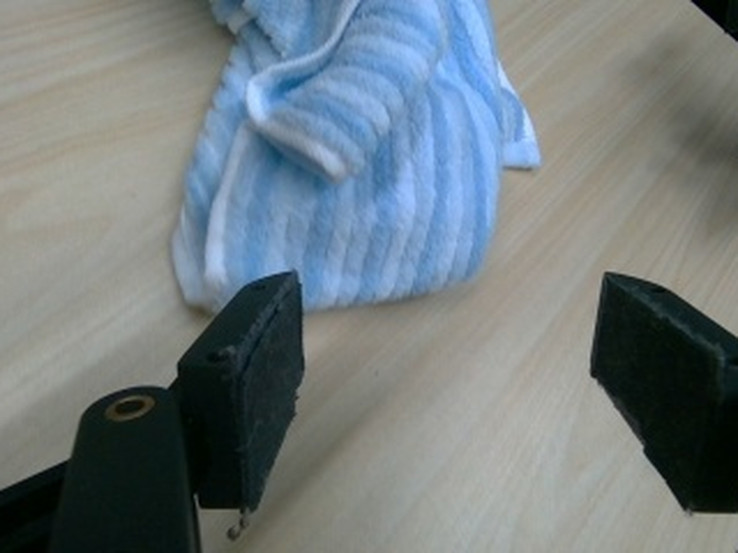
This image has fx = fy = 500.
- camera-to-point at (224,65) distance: 202 mm
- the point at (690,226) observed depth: 246 mm
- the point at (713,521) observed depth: 177 mm
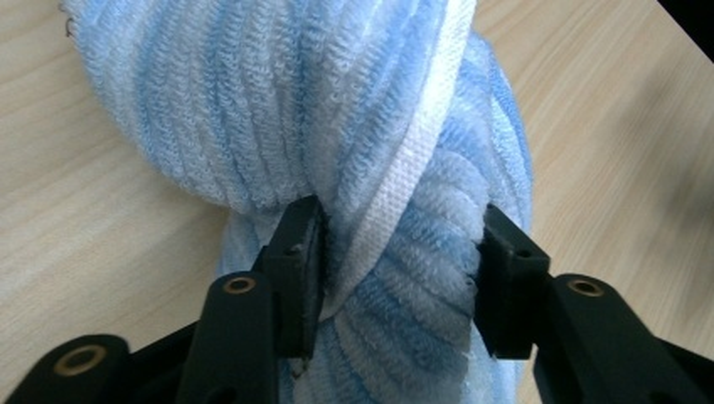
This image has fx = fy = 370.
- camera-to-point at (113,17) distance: 88 mm
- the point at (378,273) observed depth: 83 mm
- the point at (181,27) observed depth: 100 mm
